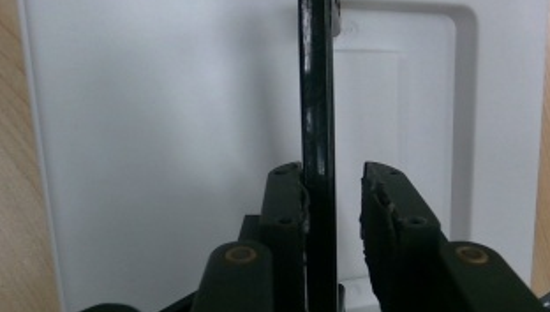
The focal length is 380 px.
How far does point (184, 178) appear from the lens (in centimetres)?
14.5

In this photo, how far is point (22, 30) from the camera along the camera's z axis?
13.1 centimetres

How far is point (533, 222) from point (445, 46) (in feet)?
0.325

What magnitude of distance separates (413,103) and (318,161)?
3.67 inches

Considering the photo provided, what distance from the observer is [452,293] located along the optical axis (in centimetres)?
6.1

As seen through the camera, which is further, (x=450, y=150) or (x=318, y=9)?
(x=450, y=150)

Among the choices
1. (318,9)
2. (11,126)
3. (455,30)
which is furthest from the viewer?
(455,30)

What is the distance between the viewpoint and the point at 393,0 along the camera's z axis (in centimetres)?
15.4

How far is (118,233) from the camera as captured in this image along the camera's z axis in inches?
5.60

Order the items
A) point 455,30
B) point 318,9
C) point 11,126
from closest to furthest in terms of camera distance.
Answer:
1. point 318,9
2. point 11,126
3. point 455,30

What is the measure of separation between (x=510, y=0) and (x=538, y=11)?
16 mm

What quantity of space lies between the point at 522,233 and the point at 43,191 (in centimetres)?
20.8

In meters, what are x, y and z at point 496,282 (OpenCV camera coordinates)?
(0.037, 0.021, 0.060)

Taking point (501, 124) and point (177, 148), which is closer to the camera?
point (177, 148)

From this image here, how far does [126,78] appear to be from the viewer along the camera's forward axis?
5.43 inches

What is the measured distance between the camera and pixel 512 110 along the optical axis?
0.170 meters

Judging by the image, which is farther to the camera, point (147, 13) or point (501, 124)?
point (501, 124)

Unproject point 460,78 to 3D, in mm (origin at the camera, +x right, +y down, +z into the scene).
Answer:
(81, -34, 163)

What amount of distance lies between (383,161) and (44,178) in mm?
127

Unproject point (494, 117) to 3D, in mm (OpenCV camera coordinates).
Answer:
(100, -18, 169)

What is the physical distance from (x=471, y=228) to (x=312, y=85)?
0.132 meters

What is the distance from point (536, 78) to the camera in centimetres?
17.1

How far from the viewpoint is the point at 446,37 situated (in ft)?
0.526
